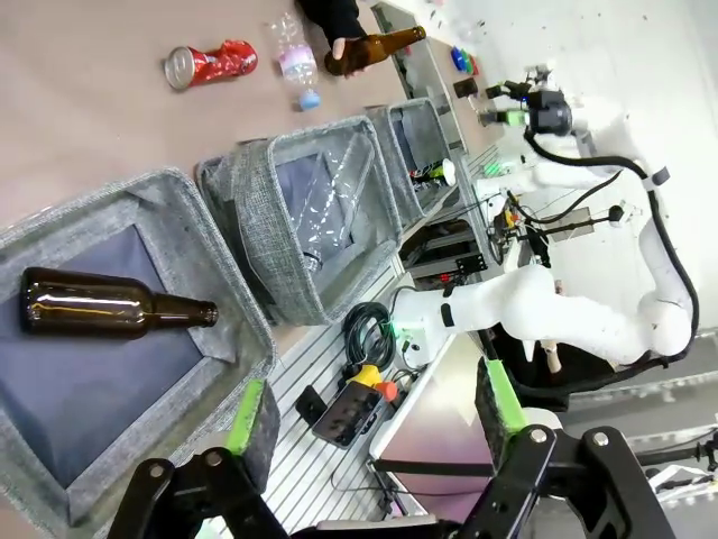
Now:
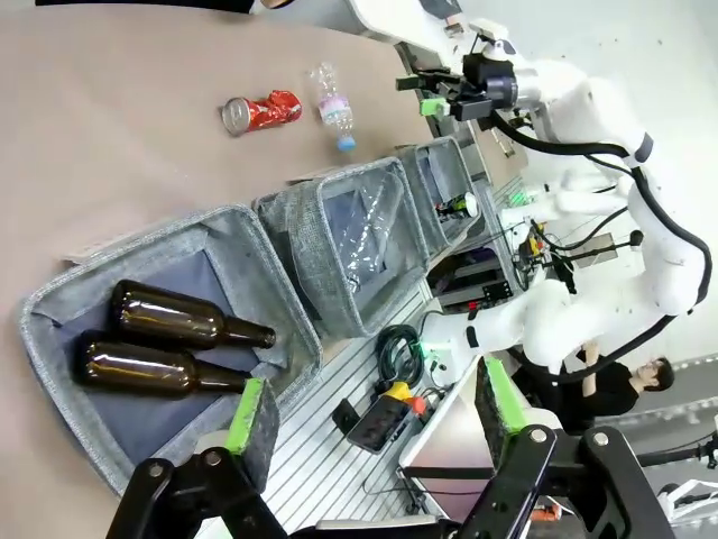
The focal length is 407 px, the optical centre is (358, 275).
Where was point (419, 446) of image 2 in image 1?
[390, 433]
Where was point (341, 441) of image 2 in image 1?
[305, 433]
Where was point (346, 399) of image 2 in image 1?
[310, 386]
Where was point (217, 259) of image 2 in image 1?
[149, 236]
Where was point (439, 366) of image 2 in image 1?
[411, 346]
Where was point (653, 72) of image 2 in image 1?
[636, 48]
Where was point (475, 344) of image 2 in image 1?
[450, 323]
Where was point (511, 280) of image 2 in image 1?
[485, 252]
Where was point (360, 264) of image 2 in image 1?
[322, 238]
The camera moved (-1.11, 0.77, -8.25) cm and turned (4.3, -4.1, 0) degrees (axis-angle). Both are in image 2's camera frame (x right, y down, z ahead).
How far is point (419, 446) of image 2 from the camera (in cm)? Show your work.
Same point in image 1: (390, 433)
Lens distortion: too large to triangulate
Depth by eye ~ 89.8 cm
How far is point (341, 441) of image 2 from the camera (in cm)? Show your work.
Same point in image 1: (305, 433)
Lens distortion: too large to triangulate
Depth by eye ~ 77.0 cm
